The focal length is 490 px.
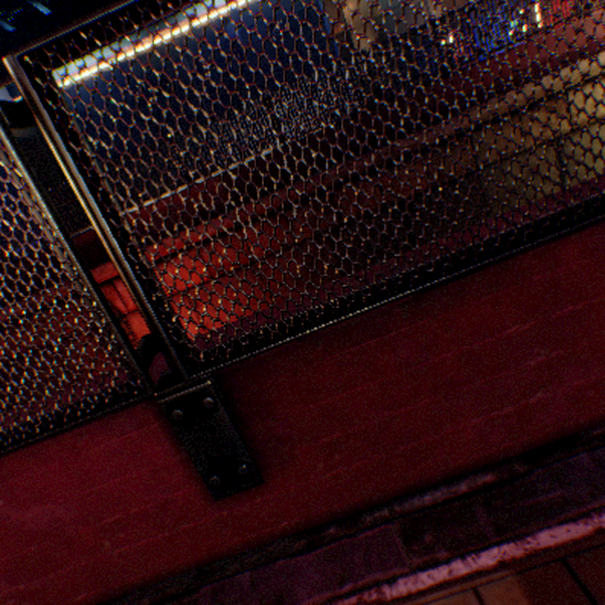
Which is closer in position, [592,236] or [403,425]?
[592,236]

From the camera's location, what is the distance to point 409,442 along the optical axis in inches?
88.4

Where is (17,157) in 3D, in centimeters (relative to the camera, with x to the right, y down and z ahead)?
(-89, -45, 148)

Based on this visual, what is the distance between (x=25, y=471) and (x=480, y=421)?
2.06m

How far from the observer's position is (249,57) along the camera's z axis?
134 ft

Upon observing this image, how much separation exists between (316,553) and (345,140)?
1122 centimetres

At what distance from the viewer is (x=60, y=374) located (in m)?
13.1

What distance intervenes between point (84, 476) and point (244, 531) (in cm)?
80

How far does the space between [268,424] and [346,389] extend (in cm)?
38

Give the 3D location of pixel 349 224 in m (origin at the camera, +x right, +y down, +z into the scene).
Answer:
(1.17, -1.97, 12.69)

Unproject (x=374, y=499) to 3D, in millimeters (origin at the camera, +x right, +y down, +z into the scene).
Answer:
(337, 947, 2332)

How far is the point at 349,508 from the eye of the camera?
2.34m

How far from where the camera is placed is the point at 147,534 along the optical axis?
2.27 metres

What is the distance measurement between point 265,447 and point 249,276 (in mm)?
10823

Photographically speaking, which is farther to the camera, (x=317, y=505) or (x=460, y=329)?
(x=317, y=505)

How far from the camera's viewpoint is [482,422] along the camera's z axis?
2251 millimetres

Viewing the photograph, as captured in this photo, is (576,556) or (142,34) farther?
(142,34)

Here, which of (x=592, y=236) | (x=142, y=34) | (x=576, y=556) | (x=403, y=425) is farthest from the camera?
(x=142, y=34)

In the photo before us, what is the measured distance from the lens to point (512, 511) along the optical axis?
6.85 feet

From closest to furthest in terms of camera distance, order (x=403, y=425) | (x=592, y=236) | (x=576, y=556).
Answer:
(x=576, y=556) < (x=592, y=236) < (x=403, y=425)

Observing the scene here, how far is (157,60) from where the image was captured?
39.9 meters

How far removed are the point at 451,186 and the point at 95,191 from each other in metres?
12.2

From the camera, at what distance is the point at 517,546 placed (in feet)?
6.45
